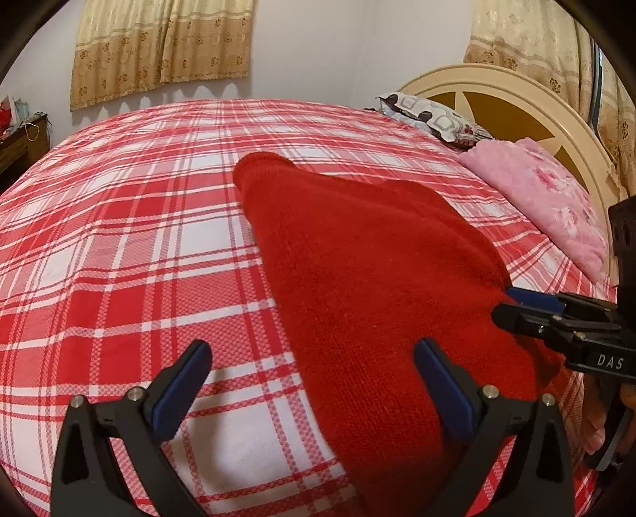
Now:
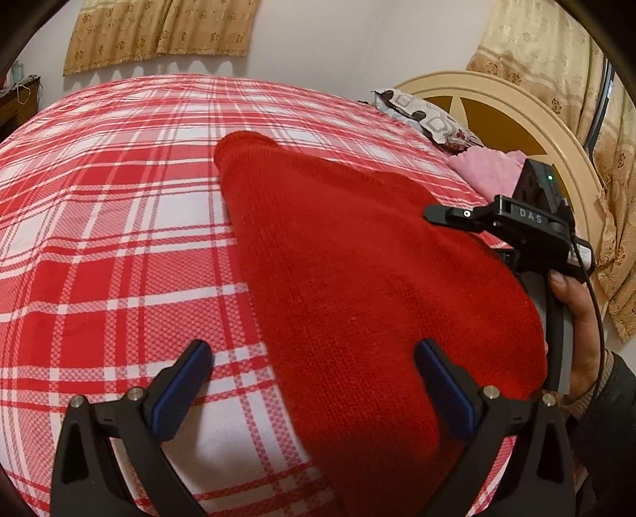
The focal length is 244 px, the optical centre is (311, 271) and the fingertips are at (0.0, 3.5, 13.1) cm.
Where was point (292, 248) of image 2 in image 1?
[317, 262]
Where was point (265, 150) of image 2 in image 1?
[282, 169]
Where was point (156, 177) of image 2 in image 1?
[176, 207]
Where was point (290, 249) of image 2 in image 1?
[316, 264]
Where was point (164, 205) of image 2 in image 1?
[187, 232]
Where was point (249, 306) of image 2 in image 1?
[273, 320]
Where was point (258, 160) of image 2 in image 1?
[278, 179]
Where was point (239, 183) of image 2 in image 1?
[262, 203]
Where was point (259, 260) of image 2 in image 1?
[286, 274]
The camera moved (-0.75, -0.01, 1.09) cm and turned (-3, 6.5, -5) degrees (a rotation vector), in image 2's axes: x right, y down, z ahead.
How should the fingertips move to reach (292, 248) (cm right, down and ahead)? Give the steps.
Match in image 1: (317, 262)
Lens distortion: small
With the camera's turn undone = (317, 262) rotated by (3, -6.5, 5) degrees = (291, 248)
Parallax in x = 291 - 292 = -1 px, too small to triangulate
Depth by eye ≈ 11.4 cm
Right of the camera = (x - centre x) · depth / focal length = (292 - 311) · 11.4 / 244 = -0.9 cm
Down from the camera = (y - centre y) · depth / focal length = (248 - 271) · 11.4 / 244 = -1.1 cm
Offset = (right, down, depth) - fingertips = (-0.9, -1.1, 11.4) - (0.0, 3.5, 13.1) = (-0.9, -4.6, -1.7) cm
If I closed now, would that point be between the fingertips? no
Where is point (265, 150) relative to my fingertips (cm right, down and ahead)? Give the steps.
Match in image 1: (282, 169)
Lens distortion: too large to triangulate
Depth by eye ≈ 16.5 cm
Right of the camera ≈ -3.4 cm
Down from the camera ≈ -9.1 cm
Offset = (right, down, depth) - fingertips = (-3.4, -9.1, 16.5) - (0.0, 3.5, 13.1) = (-3.4, -12.6, 3.4) cm
If I closed now, would that point be between the fingertips? no
